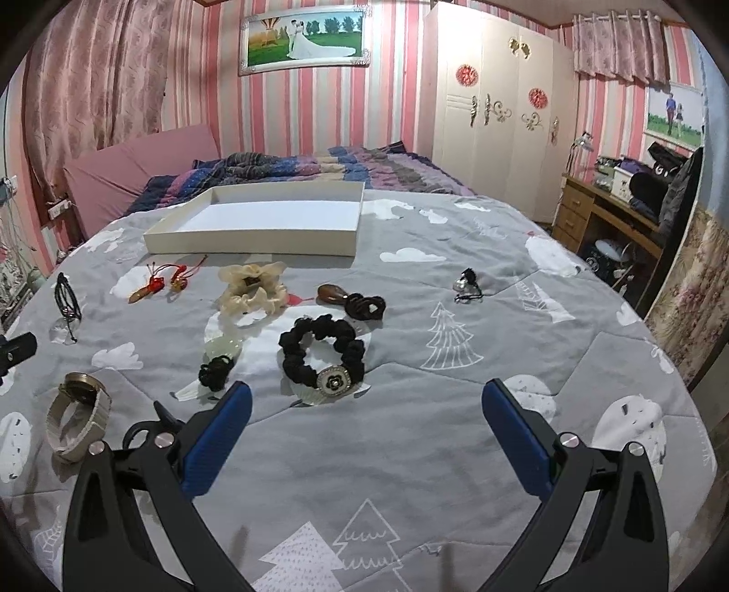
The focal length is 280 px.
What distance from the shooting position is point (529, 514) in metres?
0.109

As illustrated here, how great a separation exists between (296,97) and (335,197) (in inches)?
105.36

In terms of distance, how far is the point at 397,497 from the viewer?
0.129 m

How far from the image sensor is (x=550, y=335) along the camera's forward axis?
0.236 m

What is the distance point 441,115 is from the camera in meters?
1.981

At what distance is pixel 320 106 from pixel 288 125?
386mm

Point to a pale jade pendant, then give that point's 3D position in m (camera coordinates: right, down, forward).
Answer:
[221,348], at (-0.115, 0.039, 0.202)

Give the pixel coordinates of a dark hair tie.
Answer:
[367, 305]

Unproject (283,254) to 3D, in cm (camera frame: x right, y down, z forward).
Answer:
(-10.2, -5.6, 33.9)

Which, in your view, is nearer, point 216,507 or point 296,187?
point 216,507

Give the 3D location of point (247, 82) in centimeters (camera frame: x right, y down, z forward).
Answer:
(-123.4, -228.6, 209.9)

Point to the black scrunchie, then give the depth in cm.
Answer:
(321, 353), 21.5 cm

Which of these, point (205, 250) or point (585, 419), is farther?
point (205, 250)

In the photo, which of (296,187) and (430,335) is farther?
(296,187)

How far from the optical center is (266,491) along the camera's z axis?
126 mm

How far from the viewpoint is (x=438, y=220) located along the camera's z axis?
44.1 cm

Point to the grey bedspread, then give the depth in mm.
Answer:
(455, 455), 149 mm

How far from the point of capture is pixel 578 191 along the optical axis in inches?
65.39

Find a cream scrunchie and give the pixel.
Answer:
(250, 287)

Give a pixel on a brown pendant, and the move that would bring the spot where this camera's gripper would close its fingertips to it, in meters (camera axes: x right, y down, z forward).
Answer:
(330,293), offset (-0.034, -0.042, 0.137)

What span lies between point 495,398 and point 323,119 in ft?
10.104

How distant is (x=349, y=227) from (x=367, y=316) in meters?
0.204

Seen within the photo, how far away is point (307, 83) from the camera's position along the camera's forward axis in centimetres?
219.6
